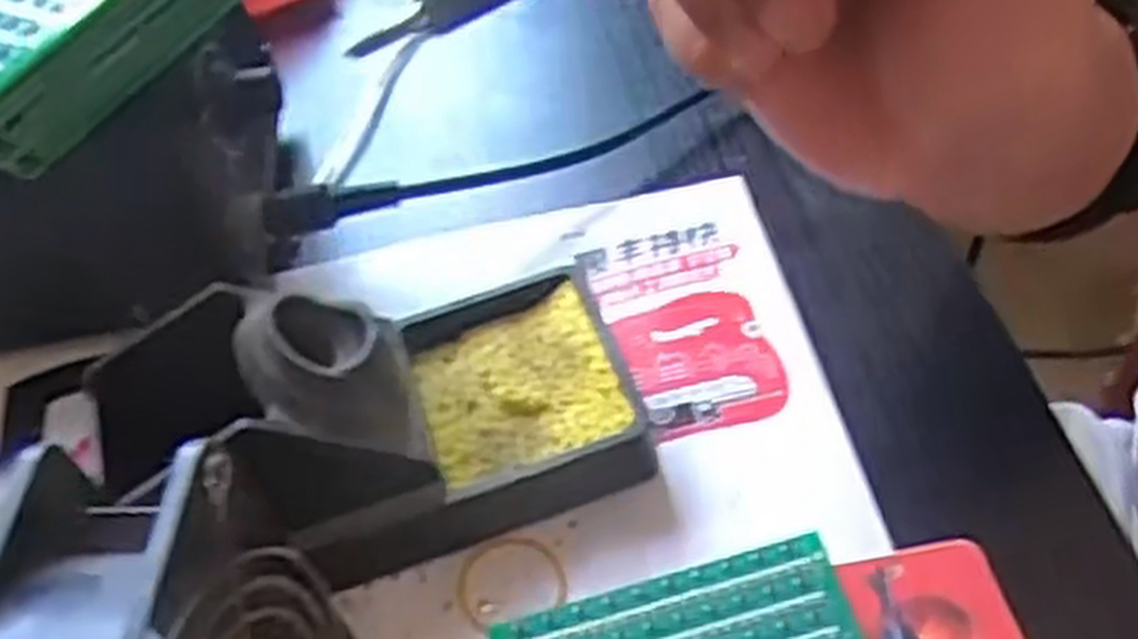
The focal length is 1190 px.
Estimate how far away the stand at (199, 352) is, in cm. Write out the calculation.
Edge pixels: (104, 483), (656, 453)
Real size ≈ 15.8 cm
Apparent size = √((656 − 104)² + (483 − 453)²) = 553 px
Depth = focal length × real size / apparent size = 1190 × 15.8 / 553 = 34.0 cm
